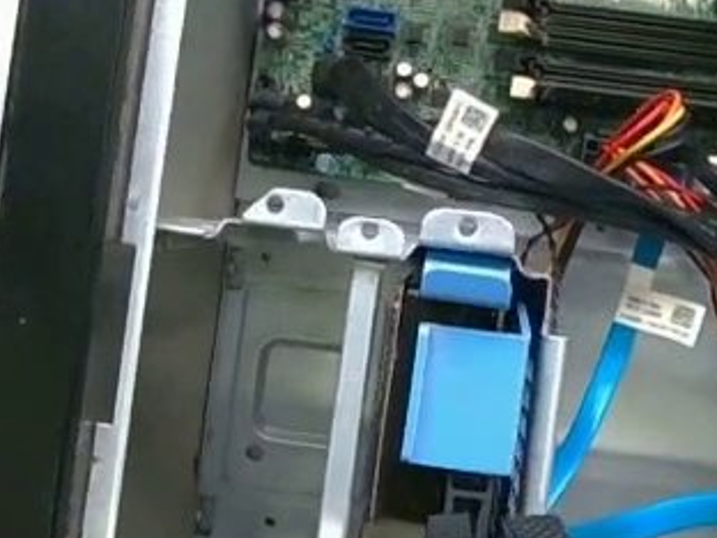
The grey bay walls at x=276, y=385 vs pixel x=191, y=74: how much deeper into the scene is the first?
Answer:
The difference in camera distance, the grey bay walls at x=276, y=385 minus pixel x=191, y=74, is 3.5 inches.
